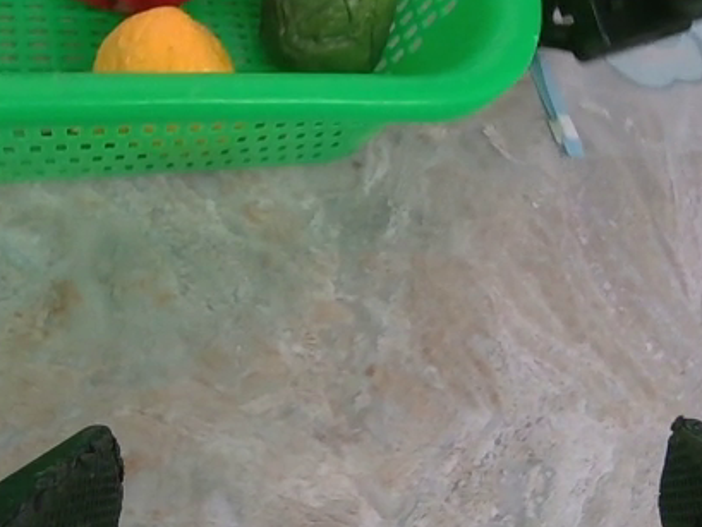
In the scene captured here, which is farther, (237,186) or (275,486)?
(237,186)

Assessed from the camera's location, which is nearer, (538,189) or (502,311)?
(502,311)

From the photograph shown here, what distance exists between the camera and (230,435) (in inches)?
9.50

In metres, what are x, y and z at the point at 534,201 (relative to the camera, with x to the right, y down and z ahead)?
(0.091, -0.031, 0.328)

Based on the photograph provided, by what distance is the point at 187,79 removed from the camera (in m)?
0.177

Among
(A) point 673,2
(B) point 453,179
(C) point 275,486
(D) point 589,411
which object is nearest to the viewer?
(C) point 275,486

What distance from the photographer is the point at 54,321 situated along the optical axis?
238mm

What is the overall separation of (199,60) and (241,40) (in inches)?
3.31

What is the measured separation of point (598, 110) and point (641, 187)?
51 mm

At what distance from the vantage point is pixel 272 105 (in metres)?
0.184

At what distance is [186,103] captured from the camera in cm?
17.5

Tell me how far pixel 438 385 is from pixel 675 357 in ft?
0.421

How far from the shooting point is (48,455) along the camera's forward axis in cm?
8.4

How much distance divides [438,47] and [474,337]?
4.81 inches

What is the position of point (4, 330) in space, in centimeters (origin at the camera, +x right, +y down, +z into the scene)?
(-11.6, 2.2, 23.2)

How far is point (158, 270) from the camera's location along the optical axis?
0.840 ft

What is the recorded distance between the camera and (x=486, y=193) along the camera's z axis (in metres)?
0.320

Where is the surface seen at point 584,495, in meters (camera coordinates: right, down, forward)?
(0.096, 0.095, 0.275)

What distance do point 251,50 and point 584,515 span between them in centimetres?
24.5

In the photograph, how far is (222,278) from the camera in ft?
0.862

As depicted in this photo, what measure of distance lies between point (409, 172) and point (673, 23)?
0.432ft

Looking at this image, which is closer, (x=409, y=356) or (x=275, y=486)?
(x=275, y=486)

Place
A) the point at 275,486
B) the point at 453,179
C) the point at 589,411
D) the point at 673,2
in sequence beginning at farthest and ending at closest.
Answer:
the point at 453,179
the point at 589,411
the point at 673,2
the point at 275,486
